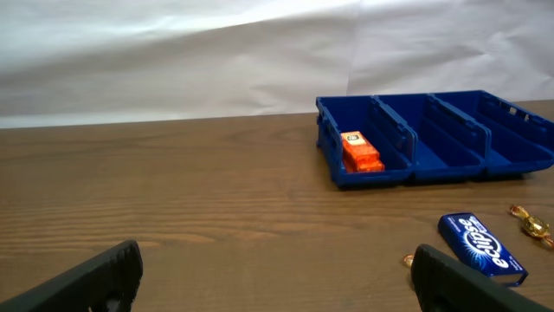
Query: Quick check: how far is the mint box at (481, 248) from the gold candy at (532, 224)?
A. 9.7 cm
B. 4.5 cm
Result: A
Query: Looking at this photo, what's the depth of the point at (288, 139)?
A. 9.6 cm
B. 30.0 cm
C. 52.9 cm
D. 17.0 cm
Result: C
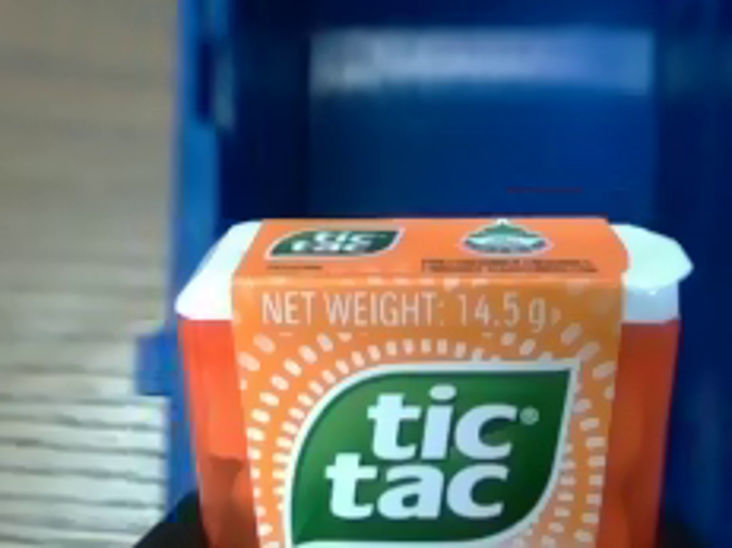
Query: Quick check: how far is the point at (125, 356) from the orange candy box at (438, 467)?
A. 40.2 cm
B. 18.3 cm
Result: B
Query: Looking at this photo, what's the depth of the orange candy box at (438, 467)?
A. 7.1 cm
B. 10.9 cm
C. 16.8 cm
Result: A
